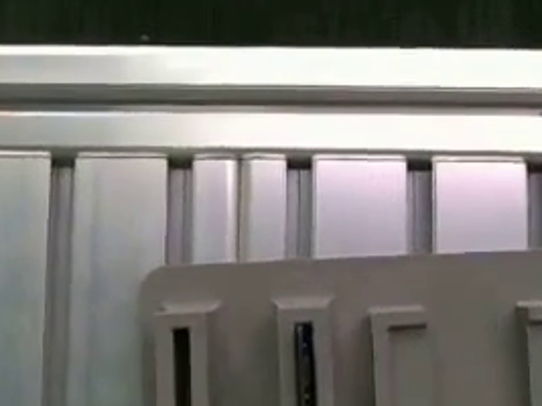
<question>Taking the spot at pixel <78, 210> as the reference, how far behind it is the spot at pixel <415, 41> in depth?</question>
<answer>approximately 799 mm</answer>
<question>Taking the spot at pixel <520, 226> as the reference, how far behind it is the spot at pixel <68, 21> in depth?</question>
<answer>approximately 819 mm</answer>
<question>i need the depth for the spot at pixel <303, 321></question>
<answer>approximately 234 mm</answer>
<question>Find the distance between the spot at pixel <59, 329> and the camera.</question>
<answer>approximately 263 mm</answer>
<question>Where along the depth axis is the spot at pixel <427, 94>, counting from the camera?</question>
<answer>approximately 269 mm</answer>
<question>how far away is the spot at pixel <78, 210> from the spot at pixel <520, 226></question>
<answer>approximately 145 mm</answer>
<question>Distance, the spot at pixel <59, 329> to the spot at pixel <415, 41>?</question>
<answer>approximately 880 mm</answer>
